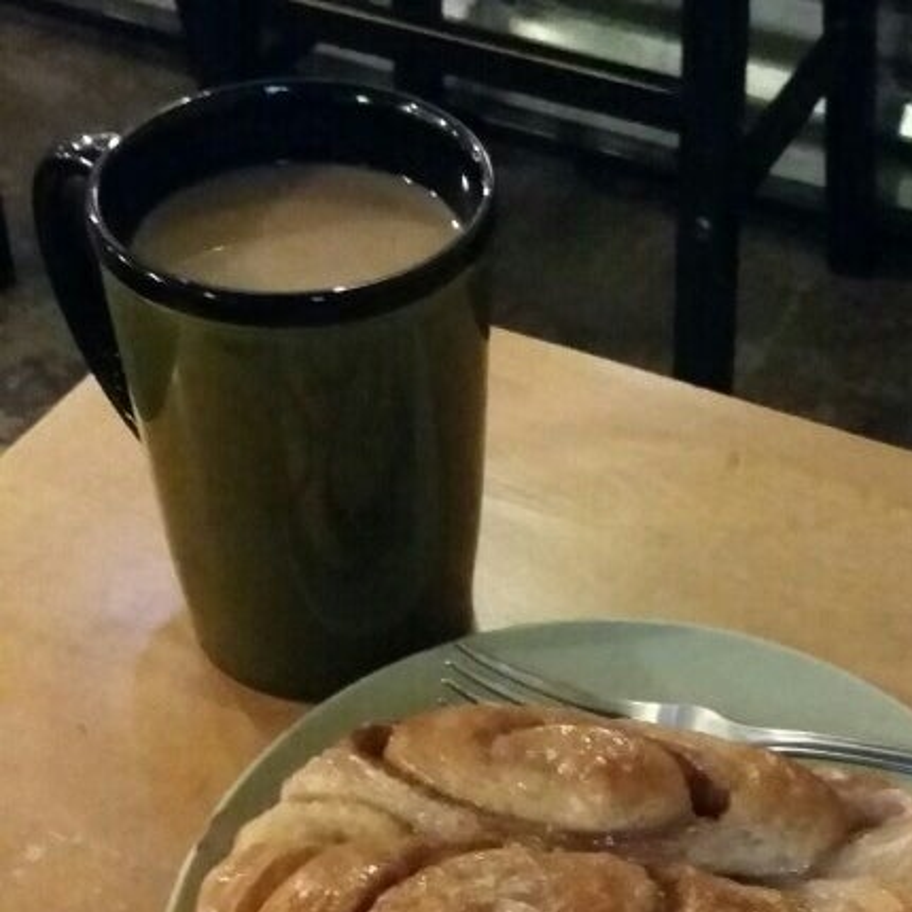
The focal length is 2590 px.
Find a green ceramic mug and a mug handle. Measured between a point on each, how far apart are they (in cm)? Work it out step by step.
Green ceramic mug: pixel (293, 384), depth ≈ 53.9 cm
Mug handle: pixel (79, 259), depth ≈ 58.7 cm
Gap across the image ≈ 6.3 cm
Depth gap = 58.7 − 53.9 = 4.8 cm
Distance = √(gap across the image² + depth gap²) = √(6.3² + 4.8²) = 7.9 cm
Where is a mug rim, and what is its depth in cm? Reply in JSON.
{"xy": [293, 302], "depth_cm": 52.8}
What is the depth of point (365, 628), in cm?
59.8
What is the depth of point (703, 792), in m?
0.53
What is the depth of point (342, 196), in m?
0.59
